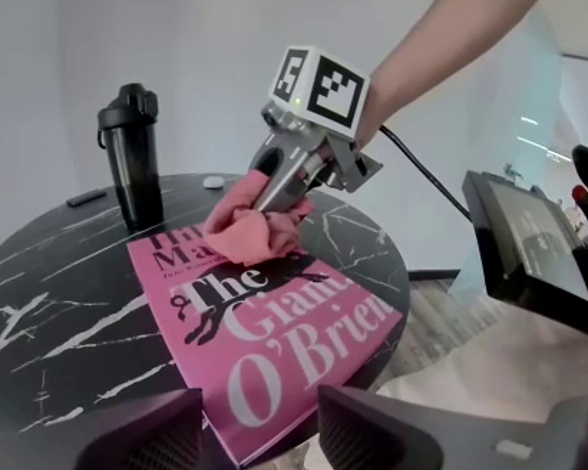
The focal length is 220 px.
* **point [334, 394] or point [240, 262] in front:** point [334, 394]
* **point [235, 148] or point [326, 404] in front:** point [326, 404]
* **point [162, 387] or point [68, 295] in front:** point [162, 387]
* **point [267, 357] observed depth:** 10.3 cm
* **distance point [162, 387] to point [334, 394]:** 11.5 cm
